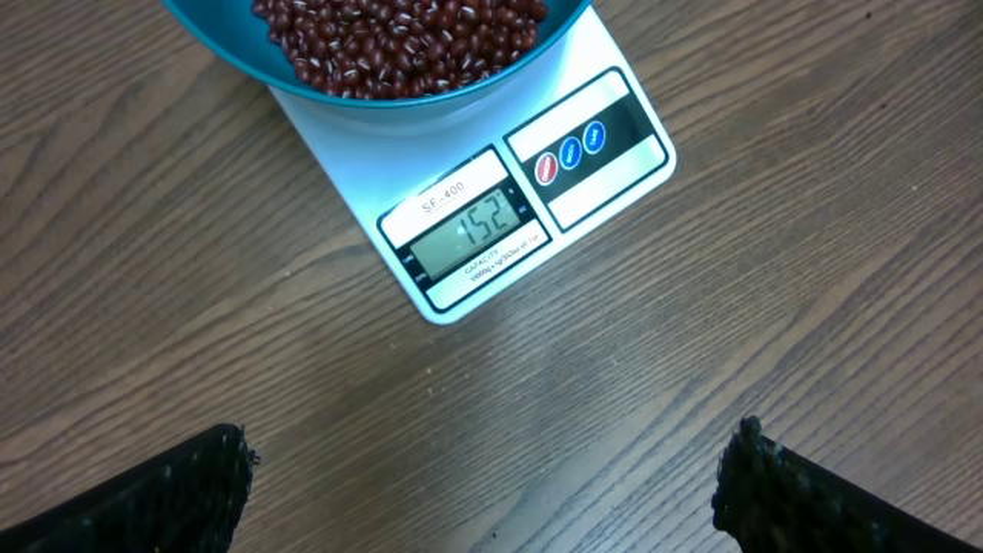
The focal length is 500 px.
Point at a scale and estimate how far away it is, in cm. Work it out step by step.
Position in the image: (476, 186)
Opposite edges: (354, 212), (613, 41)
Span in the image = sqrt((613 - 354)^2 + (212 - 41)^2) = 310 px
Physical span ≈ 15.2 cm
Depth = focal length * physical span / span in the image = 500 * 15.2 / 310 = 24.5 cm
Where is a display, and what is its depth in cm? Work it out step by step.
Position in the image: (486, 220)
Opposite edges: (421, 263), (510, 204)
Span in the image = sqrt((510 - 421)^2 + (263 - 204)^2) = 107 px
Physical span ≈ 5.2 cm
Depth = focal length * physical span / span in the image = 500 * 5.2 / 107 = 24.3 cm
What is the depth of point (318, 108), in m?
0.233
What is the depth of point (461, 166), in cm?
24.1
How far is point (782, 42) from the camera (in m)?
0.275
